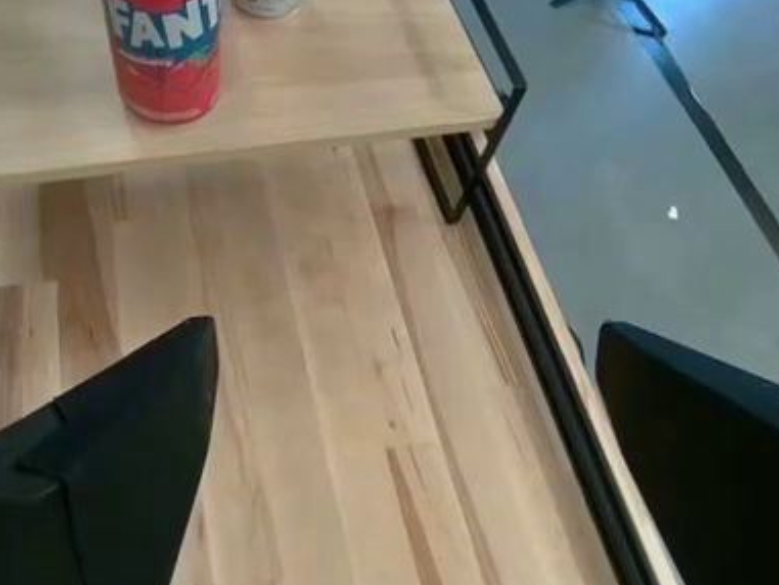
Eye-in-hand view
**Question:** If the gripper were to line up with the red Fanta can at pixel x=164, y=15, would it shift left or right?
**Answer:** Left.

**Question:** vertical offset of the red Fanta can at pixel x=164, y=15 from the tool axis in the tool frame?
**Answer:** 40 millimeters up.

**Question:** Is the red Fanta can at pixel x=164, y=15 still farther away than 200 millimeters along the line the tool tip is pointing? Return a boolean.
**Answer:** True

